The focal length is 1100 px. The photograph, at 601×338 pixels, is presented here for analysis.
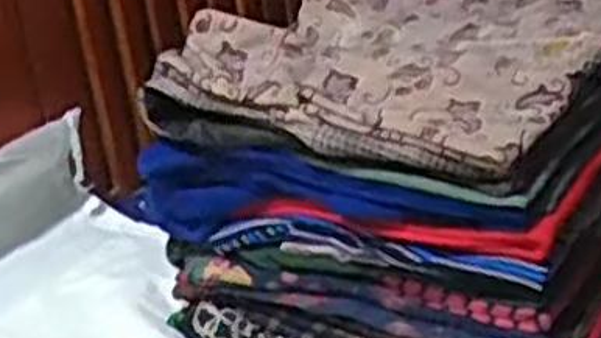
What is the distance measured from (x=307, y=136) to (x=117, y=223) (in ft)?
0.974

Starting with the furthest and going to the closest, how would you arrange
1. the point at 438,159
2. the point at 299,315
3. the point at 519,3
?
the point at 519,3 → the point at 299,315 → the point at 438,159

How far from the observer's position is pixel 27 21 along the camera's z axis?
91.3 centimetres

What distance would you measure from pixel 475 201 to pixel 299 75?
159mm

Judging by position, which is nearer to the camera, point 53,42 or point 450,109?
point 450,109

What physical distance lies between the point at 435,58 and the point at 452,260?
15.4 centimetres

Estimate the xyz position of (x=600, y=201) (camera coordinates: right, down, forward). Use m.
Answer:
(0.209, 0.023, 0.758)

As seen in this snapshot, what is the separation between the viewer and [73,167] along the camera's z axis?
92.6cm

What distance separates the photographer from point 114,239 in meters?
0.927

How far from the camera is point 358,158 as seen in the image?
69.0cm

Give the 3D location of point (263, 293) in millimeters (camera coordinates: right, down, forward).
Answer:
(-25, 87, 765)

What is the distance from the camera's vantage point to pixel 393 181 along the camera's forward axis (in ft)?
2.265

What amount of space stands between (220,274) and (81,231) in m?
0.214

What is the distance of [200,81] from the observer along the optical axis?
0.760m

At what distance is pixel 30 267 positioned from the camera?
91.5cm

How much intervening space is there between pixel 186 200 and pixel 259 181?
0.067 metres

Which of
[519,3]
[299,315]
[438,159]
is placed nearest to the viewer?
[438,159]

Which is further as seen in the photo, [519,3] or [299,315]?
[519,3]

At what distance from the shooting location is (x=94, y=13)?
0.984 metres

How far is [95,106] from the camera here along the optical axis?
0.988 metres

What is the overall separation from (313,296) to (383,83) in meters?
0.152

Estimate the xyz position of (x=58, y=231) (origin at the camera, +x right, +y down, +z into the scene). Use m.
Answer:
(-0.206, 0.054, 0.949)

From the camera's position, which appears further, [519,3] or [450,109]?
[519,3]
